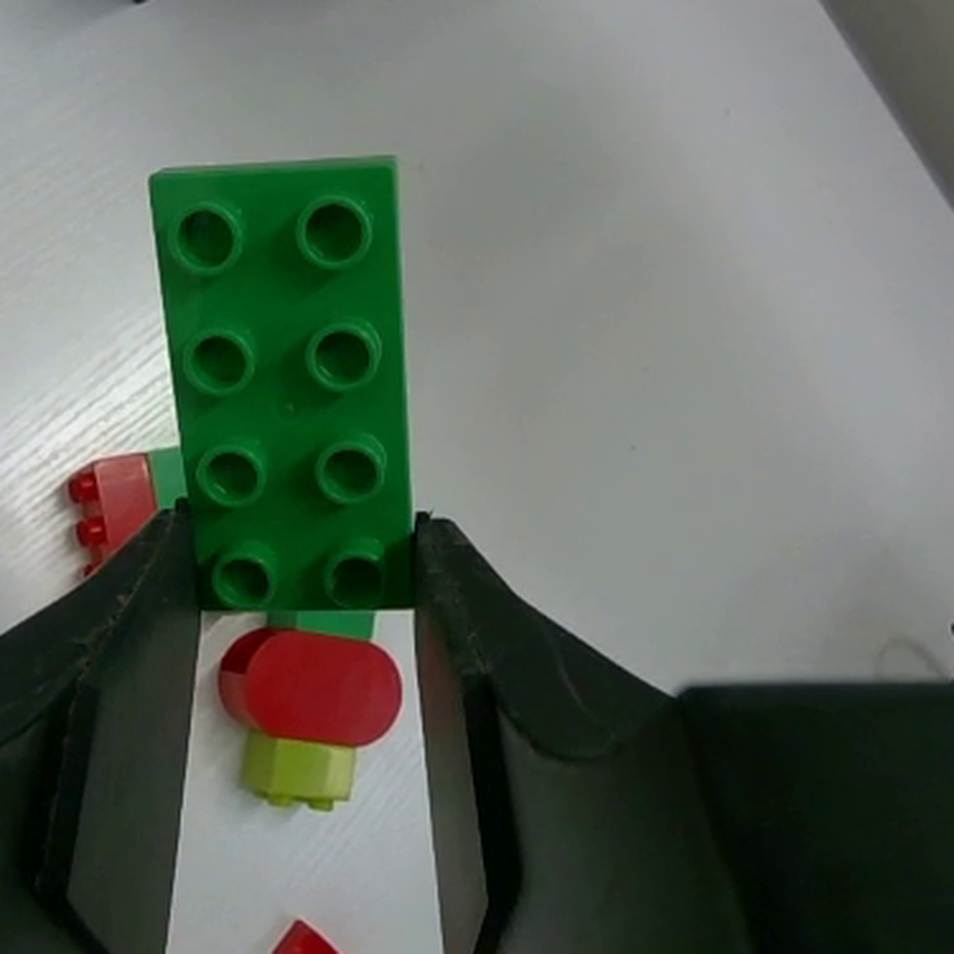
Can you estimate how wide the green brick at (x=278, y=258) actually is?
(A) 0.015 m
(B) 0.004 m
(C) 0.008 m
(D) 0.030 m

(D) 0.030 m

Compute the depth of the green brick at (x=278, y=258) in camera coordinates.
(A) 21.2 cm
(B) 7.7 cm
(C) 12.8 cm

(C) 12.8 cm

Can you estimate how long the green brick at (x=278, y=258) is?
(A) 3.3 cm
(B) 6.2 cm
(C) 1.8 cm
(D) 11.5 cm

(B) 6.2 cm

